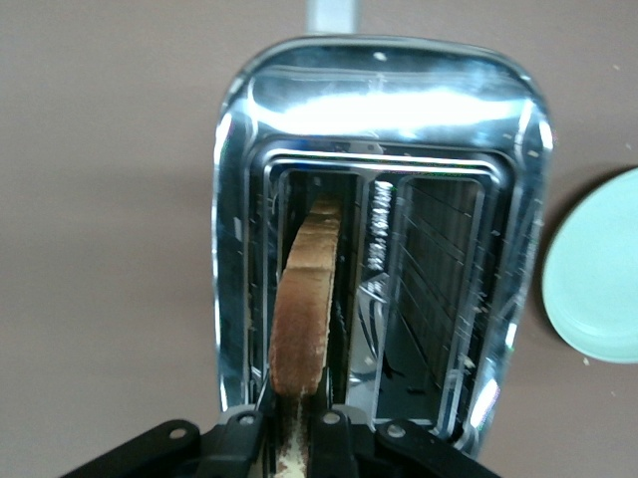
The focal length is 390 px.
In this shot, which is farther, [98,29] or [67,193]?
[67,193]

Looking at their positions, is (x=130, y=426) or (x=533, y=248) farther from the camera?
(x=130, y=426)

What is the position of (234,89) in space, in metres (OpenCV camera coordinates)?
(-0.036, -0.063, 0.157)

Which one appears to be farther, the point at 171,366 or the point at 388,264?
the point at 171,366

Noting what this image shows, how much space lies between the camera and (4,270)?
0.36 m

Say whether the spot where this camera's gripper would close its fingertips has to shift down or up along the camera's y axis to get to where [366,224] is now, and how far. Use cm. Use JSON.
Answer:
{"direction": "up", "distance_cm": 7.1}

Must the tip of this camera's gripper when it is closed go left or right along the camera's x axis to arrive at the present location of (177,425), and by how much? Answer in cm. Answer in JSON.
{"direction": "left", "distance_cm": 3.2}

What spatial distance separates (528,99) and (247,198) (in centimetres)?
12.5

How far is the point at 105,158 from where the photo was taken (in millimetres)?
336

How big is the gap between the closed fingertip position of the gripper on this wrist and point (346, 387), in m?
0.04

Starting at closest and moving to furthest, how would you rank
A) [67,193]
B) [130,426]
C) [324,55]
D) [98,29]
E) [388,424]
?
[388,424]
[324,55]
[98,29]
[67,193]
[130,426]

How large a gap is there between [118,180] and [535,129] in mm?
326

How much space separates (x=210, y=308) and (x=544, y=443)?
0.41 metres

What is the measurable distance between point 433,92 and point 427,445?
0.13 meters

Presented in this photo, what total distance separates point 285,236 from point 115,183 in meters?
0.24

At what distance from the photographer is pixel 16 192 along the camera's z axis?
1.124 feet

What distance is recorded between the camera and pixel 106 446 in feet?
1.40

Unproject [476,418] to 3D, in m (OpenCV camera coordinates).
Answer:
(0.083, 0.095, 0.207)

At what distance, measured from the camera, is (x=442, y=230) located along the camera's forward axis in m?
0.19

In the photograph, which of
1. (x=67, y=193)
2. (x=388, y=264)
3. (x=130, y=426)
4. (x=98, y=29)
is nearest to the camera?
(x=388, y=264)

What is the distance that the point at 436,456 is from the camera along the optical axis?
0.322 ft

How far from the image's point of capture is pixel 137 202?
34.8 centimetres

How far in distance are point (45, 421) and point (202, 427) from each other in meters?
0.17

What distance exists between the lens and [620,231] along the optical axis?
1.193 feet

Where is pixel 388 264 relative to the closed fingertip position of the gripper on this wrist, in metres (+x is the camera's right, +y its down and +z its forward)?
(0.041, -0.052, 0.016)

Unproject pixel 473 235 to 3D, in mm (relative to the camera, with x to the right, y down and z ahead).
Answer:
(70, -4, 179)

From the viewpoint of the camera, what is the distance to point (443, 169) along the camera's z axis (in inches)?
6.53
